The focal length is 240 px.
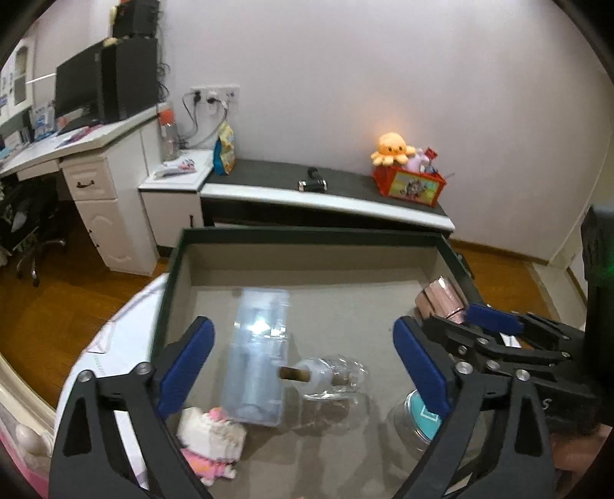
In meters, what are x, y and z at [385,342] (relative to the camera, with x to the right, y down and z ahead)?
(0.079, 0.084, 0.201)

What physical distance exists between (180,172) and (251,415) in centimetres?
103.6

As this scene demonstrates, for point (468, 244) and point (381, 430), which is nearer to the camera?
point (381, 430)

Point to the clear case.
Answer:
[259,357]

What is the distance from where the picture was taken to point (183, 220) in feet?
3.13

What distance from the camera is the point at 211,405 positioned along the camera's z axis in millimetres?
140

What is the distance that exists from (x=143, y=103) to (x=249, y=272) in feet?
3.49

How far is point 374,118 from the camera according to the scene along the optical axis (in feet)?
3.23

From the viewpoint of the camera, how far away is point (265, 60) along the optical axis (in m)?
0.79

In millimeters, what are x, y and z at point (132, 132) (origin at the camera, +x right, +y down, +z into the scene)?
(-682, -485, 678)

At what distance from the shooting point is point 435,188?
1004 mm

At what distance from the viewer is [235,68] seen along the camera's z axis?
0.81 m

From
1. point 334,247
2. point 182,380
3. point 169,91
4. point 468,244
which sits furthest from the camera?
point 468,244

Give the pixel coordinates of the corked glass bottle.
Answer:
[330, 378]

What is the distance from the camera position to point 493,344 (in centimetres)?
9.0

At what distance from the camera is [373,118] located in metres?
0.98

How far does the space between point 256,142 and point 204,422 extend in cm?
118.6

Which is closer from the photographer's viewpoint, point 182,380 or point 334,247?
point 182,380

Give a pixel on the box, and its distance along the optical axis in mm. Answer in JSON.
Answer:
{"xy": [175, 269], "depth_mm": 171}

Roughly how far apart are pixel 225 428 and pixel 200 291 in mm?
133
